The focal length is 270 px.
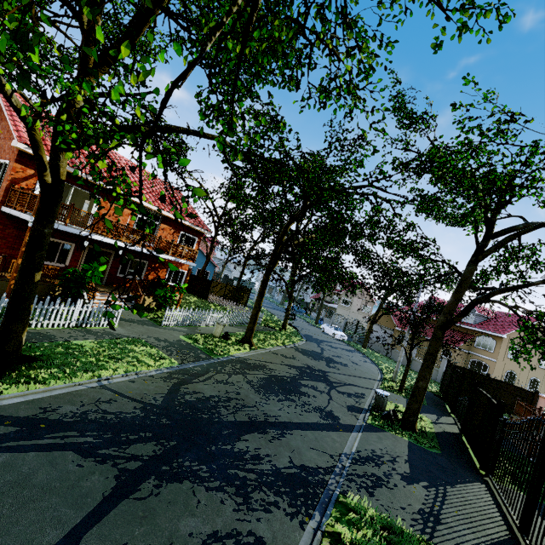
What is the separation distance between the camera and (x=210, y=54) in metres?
7.38

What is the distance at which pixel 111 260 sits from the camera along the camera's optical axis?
57.6 ft

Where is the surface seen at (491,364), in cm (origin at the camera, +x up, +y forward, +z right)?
(-1052, 3133, 2521)

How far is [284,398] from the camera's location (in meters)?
11.3

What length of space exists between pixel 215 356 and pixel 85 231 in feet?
30.9

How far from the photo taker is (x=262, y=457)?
279 inches

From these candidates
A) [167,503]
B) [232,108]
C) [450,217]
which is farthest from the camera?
[450,217]

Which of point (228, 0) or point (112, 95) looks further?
point (228, 0)

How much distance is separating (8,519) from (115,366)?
5.50 metres

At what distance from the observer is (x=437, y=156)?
420 inches

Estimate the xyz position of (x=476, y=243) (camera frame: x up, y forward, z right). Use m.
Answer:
(1.30, 12.10, 9.06)

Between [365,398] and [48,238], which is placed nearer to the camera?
[48,238]

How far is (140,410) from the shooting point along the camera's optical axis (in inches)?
292

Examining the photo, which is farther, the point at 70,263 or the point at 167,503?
the point at 70,263

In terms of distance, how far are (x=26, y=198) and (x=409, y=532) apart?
17146 millimetres

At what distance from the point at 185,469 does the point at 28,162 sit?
15258 mm

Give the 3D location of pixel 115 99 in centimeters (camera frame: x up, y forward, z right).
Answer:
(175, 274, -158)

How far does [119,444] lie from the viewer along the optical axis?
6.00 m

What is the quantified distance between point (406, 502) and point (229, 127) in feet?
31.1

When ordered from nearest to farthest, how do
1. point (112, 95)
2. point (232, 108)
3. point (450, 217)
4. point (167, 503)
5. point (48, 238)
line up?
1. point (112, 95)
2. point (232, 108)
3. point (167, 503)
4. point (48, 238)
5. point (450, 217)

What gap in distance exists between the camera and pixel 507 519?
7.52 m

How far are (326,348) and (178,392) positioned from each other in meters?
18.8

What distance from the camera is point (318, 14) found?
4.38 meters
